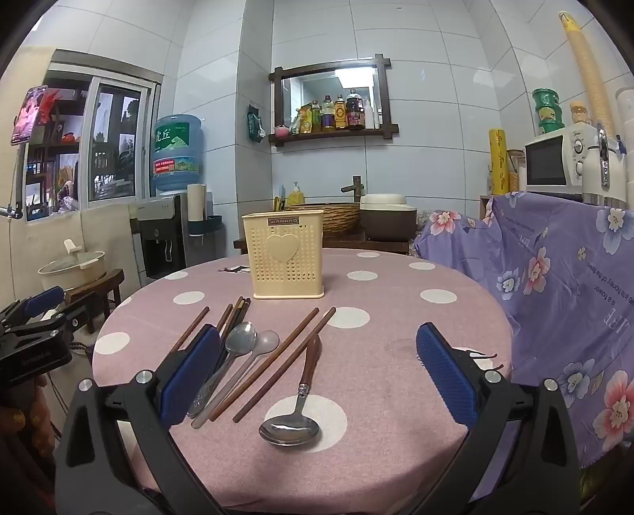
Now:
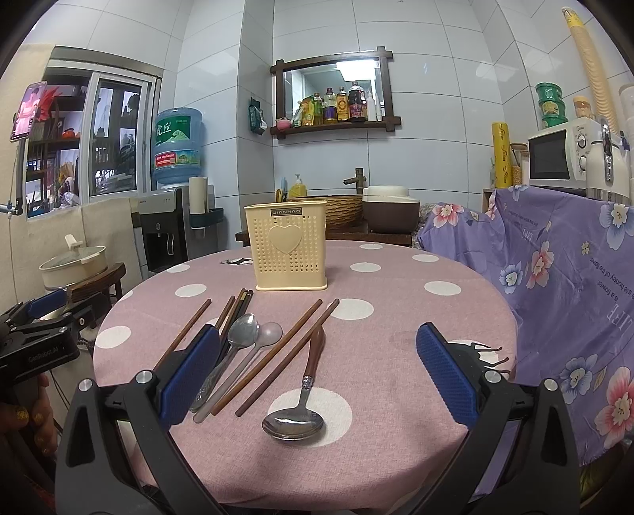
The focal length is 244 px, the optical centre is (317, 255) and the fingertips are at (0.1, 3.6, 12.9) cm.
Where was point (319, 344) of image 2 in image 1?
[315, 352]
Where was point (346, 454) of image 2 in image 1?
[340, 460]
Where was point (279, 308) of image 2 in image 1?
[276, 316]
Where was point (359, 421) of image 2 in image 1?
[354, 427]
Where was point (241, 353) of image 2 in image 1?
[238, 361]
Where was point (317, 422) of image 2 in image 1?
[312, 429]
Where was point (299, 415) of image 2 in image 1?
[295, 422]
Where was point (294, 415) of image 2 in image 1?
[290, 422]
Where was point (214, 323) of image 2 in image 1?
[213, 325]
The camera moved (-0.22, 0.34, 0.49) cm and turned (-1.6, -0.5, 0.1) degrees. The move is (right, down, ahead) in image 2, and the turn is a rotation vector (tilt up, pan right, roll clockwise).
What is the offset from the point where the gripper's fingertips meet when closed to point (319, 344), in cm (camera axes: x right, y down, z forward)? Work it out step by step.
Match in image 1: (315, 352)
Lens distortion: small
Without the rotation = (315, 352) rotated by (1.6, 0.5, -0.1) degrees = (317, 344)
Shift in x = 317 - 319 = -2 px, too small to triangulate
Estimated depth ≈ 26.6 cm
Right of the camera ≈ 0.2 cm
Down from the camera ≈ 10.1 cm
Offset = (right, down, depth) - fingertips = (0.2, 10.1, 26.6) - (0.1, 3.6, 12.9) = (0.1, 6.5, 13.7) cm
Between the fingers? no
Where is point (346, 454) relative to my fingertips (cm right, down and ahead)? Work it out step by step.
Match in image 1: (340, 460)
Lens distortion: too large to triangulate
Estimated depth ≈ 13.2 cm
Right of the camera ≈ 2.1 cm
Down from the camera ≈ 14.4 cm
Offset = (right, down, depth) - fingertips = (2.1, 14.4, 13.2) - (0.1, 3.6, 12.9) = (2.0, 10.8, 0.3) cm
Between the fingers? no
